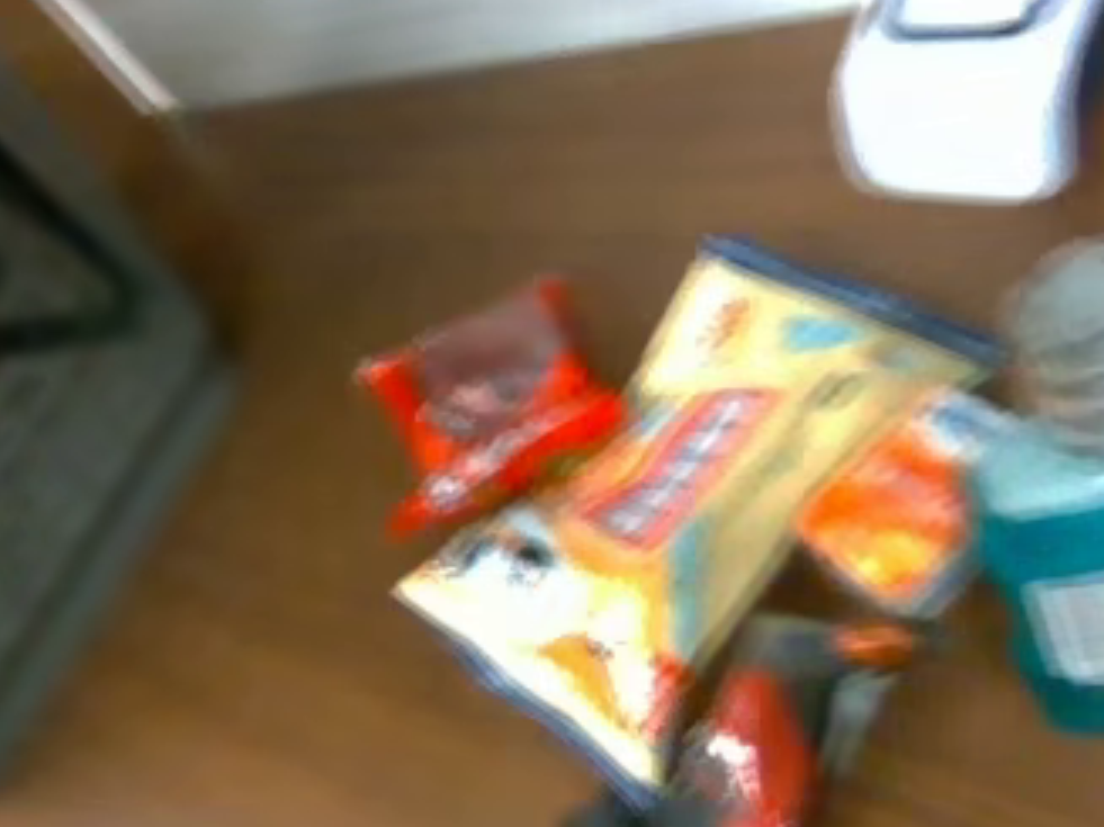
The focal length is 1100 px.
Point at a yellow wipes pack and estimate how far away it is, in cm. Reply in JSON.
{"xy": [595, 589], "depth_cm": 40.2}
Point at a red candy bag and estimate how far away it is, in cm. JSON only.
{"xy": [497, 406], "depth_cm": 51.5}
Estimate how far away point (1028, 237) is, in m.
0.440
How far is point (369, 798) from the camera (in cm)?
47.7
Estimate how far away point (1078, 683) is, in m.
0.307
